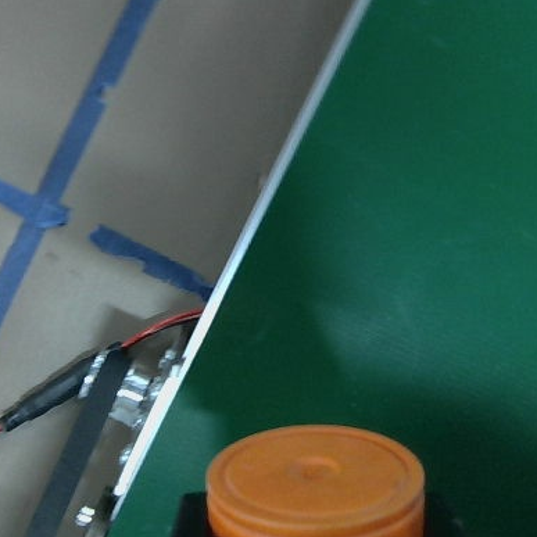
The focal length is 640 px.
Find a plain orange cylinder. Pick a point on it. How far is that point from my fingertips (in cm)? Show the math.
Where the fingertips would meet: at (310, 530), depth ≈ 16.0 cm
Plain orange cylinder: at (317, 505), depth ≈ 12.6 cm
Ahead = object depth - fingertip depth = 12.6 - 16.0 = -3.4 cm
Right of the fingertips ≈ -0.1 cm
Down from the fingertips ≈ -1.7 cm
Straight-line distance = sqrt(ahead^2 + right^2 + down^2) = sqrt((-3.4)^2 + (-0.1)^2 + (-1.7)^2) = 3.8 cm
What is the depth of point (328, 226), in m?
0.201
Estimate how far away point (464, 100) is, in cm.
19.8
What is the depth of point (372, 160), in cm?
19.8
